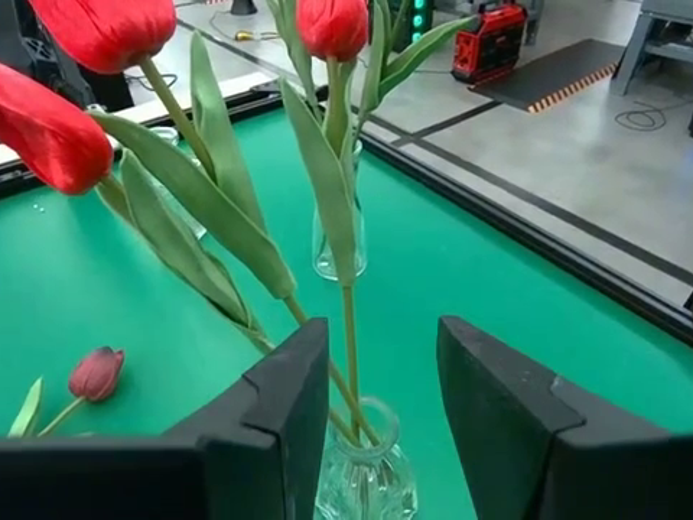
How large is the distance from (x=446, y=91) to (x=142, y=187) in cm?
293.6

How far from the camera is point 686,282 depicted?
5.258 ft

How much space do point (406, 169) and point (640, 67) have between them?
290.4 cm

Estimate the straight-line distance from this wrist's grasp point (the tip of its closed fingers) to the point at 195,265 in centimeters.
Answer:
9.1

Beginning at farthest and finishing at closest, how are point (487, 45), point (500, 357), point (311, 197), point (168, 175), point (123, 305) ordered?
1. point (487, 45)
2. point (311, 197)
3. point (123, 305)
4. point (168, 175)
5. point (500, 357)

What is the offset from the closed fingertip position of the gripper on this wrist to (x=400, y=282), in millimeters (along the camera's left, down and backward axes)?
(-47, 6, -379)

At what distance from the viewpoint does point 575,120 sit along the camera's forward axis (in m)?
2.520

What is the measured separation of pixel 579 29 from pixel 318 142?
4147 millimetres

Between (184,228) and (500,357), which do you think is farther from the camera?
(184,228)

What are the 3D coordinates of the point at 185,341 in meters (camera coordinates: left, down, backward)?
(0.152, 0.077, -0.442)

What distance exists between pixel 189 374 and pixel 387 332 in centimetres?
18.2

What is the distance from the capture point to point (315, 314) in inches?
18.12

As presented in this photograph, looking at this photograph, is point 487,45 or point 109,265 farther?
point 487,45

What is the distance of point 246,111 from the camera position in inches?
31.06

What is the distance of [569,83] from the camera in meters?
2.841

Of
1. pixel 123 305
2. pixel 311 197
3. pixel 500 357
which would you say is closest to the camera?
pixel 500 357

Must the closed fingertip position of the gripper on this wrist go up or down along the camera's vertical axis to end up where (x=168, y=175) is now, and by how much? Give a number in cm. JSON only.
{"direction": "up", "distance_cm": 4.7}

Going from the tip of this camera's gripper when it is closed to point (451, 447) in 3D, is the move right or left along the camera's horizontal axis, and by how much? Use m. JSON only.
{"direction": "right", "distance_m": 0.069}

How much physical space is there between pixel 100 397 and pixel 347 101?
0.318 m

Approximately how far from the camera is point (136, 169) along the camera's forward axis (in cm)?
14.5

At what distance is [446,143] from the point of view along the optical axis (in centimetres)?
237.6

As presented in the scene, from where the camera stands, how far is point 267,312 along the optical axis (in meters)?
0.465

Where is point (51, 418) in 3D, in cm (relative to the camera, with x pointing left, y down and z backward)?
(24.5, 13.1, -38.5)

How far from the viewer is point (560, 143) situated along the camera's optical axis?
7.686ft

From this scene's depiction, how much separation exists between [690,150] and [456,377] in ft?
9.067

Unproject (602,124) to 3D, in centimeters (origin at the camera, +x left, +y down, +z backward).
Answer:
(-136.5, -71.9, -248.0)
